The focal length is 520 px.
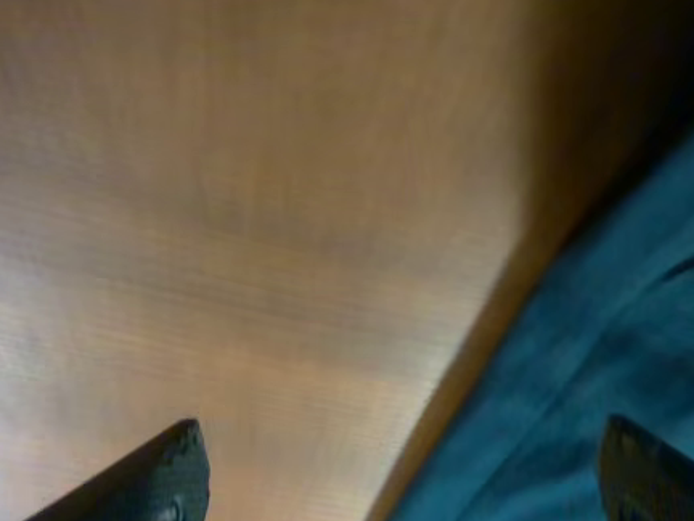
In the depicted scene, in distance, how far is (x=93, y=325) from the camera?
0.164 meters

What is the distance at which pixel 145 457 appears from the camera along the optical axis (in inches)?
3.17

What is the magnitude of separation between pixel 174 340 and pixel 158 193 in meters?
0.045

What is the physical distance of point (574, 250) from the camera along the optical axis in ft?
0.521

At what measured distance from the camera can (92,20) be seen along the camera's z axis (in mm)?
138

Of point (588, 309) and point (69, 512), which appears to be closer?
point (69, 512)

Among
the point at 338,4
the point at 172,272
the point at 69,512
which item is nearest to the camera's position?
the point at 69,512

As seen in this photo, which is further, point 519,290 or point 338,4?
point 519,290

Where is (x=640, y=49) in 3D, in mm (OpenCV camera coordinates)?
(86, -62, 143)

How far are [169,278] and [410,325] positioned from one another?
0.246ft

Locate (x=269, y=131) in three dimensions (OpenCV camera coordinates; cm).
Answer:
(-2.1, -3.6, 14.9)

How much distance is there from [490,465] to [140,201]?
0.472 feet

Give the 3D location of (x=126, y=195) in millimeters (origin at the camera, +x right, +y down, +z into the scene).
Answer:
(-61, -18, 152)

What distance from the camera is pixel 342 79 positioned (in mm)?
145

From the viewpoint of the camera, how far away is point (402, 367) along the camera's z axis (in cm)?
17.4

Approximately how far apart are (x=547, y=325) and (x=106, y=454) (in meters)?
0.149

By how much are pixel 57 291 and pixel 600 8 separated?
0.576 feet

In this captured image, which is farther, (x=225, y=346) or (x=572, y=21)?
(x=225, y=346)

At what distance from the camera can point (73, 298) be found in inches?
6.32

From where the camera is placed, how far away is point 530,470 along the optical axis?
0.182 meters

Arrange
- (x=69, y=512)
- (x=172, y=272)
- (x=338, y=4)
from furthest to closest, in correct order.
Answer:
1. (x=172, y=272)
2. (x=338, y=4)
3. (x=69, y=512)

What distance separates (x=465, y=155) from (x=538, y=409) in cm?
9.1

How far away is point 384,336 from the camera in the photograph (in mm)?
171
